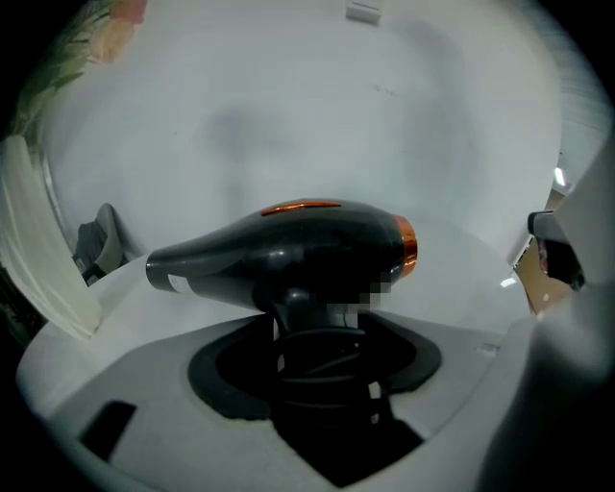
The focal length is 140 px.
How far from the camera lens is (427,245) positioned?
18.66 inches

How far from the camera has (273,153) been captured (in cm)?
33.0

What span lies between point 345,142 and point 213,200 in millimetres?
413

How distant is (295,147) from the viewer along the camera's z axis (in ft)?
1.061

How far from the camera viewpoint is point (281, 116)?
0.280 metres

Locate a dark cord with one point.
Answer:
(322, 358)

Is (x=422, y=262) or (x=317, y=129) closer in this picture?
(x=317, y=129)

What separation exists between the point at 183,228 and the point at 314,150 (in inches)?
21.00

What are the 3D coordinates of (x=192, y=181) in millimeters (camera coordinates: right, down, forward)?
(-362, -198, 355)

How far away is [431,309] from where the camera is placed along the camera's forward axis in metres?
0.717

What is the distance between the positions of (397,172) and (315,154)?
23.2 cm

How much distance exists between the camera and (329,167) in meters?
0.351

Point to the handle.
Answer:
[306,312]

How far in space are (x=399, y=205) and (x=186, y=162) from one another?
66.1 cm

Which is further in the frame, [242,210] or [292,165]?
[242,210]

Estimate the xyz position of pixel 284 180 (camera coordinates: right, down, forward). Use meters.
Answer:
(-0.067, -0.176, 0.369)

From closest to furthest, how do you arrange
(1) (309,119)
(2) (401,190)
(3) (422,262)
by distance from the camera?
(1) (309,119) → (2) (401,190) → (3) (422,262)

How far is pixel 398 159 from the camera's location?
0.327m

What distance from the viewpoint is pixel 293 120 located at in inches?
11.28
